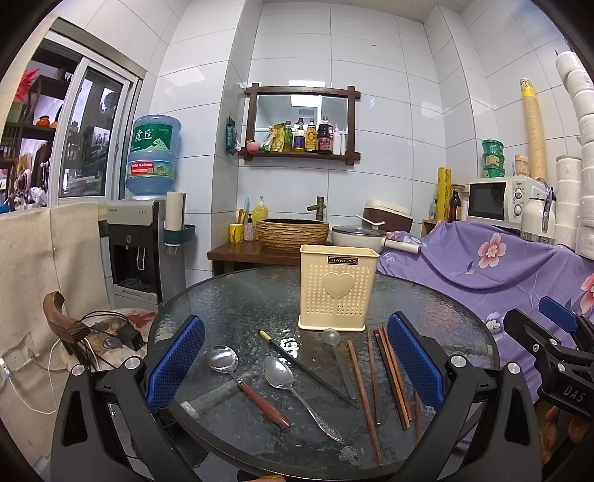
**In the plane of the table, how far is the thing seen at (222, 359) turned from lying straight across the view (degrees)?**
44°

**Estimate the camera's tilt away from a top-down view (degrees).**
81°

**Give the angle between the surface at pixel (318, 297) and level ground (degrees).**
86°

